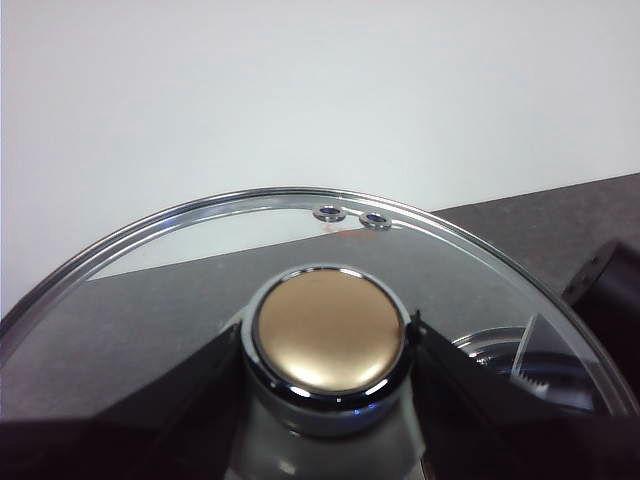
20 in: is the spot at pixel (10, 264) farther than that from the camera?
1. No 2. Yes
2
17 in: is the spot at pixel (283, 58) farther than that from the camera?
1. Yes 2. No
1
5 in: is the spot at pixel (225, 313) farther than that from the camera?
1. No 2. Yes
2
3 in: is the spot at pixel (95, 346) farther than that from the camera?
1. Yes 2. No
1
